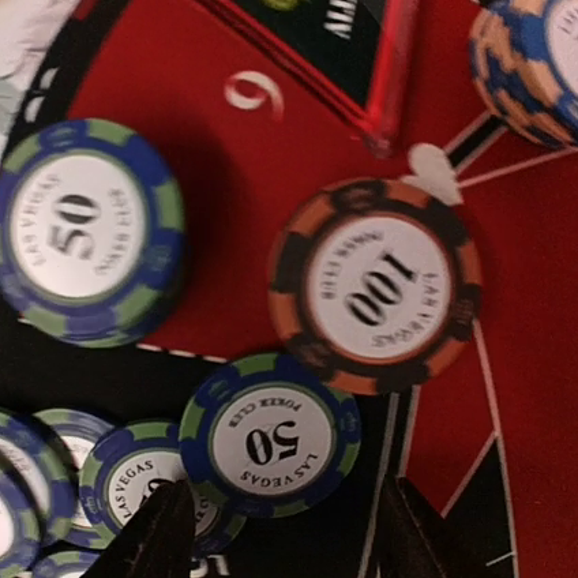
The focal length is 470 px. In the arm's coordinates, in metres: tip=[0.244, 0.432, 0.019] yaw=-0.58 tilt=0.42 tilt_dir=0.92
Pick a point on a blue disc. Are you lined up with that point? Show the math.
Blue disc: pixel (270, 438)
Going straight down, the gripper lands at: (283, 502)
Offset right in the picture ≈ -0.002 m
Offset up in the picture ≈ 0.016 m
Picture right, in the arm's axes = (cos(yaw), sin(yaw)) = (cos(-0.58), sin(-0.58)) = (0.836, -0.548)
Picture up, in the arm's axes = (-sin(yaw), cos(yaw)) = (0.548, 0.836)
Move = offset right × picture right + offset up × picture up = -0.002 × (0.836, -0.548) + 0.016 × (0.548, 0.836) = (0.007, 0.014) m
New position = tip + move = (0.244, 0.432) + (0.007, 0.014) = (0.251, 0.446) m
Distance to move = √(0.007² + 0.014²) = 0.016 m
Lined up (within 0.02 m)? 0.016 < 0.02, so yes
